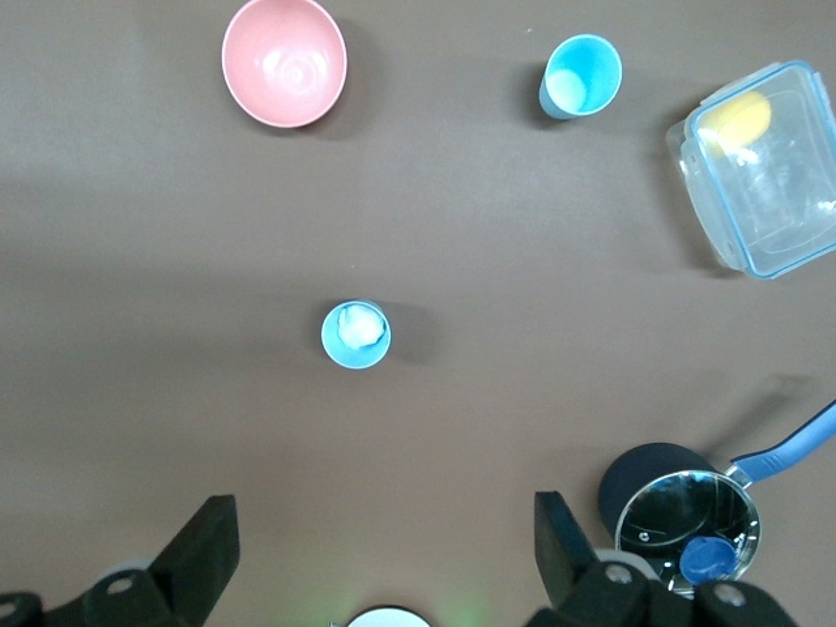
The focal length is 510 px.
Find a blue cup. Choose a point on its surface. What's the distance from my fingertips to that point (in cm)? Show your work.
Where the fingertips would meet: at (387, 499), depth ≈ 16.4 cm
Blue cup: at (581, 79), depth ≈ 57.5 cm
Ahead = object depth − fingertip depth = 57.5 − 16.4 = 41.1 cm
Right of the fingertips ≈ 19.5 cm
Down from the fingertips ≈ -33.1 cm
Total distance = √(ahead² + right² + down²) = √(41.1² + 19.5² + (-33.1)²) = 56.3 cm
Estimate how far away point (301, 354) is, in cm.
66.0
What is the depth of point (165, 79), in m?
0.598
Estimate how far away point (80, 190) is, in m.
0.626
